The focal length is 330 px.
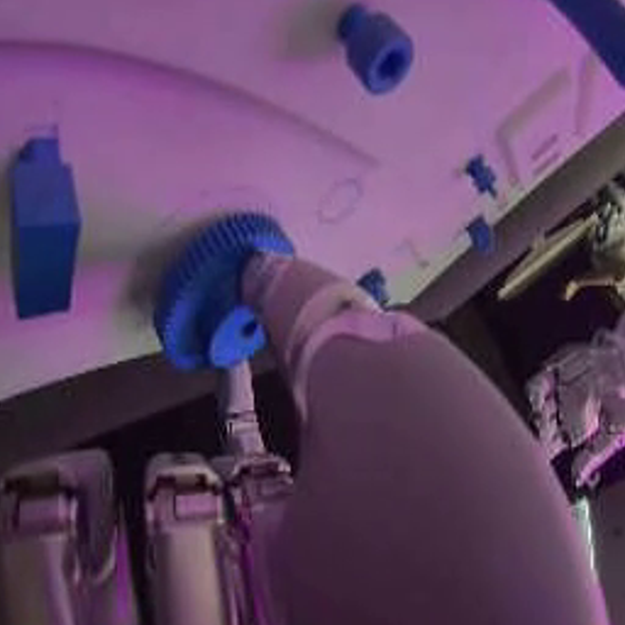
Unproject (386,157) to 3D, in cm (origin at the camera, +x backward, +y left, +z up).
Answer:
(-12.8, -2.9, 5.0)

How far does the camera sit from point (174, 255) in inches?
4.59

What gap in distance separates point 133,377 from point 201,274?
0.096 meters

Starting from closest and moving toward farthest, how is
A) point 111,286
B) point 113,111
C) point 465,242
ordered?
1. point 113,111
2. point 111,286
3. point 465,242

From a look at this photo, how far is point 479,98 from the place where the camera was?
0.135 m

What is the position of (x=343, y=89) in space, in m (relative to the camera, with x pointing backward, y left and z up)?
(-0.086, -0.008, 0.050)

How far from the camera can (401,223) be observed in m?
0.209

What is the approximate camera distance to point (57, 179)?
5.5 centimetres

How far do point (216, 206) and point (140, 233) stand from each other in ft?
0.086

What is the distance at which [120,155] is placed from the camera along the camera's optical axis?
0.075 m

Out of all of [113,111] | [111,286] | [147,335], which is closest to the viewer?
[113,111]

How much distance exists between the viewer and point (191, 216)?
0.108m

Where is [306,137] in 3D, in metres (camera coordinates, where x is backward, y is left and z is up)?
(-0.111, 0.002, 0.048)

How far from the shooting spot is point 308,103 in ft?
0.278

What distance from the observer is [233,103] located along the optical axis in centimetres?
8.5

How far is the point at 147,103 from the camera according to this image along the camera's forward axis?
7.0cm

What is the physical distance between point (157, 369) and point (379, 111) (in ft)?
0.532

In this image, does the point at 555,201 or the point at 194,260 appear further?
the point at 555,201

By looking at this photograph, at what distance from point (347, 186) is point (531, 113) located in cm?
12.0

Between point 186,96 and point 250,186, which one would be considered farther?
point 250,186

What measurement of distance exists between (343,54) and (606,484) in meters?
3.371

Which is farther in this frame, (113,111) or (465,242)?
(465,242)

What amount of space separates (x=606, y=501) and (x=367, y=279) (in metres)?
3.060
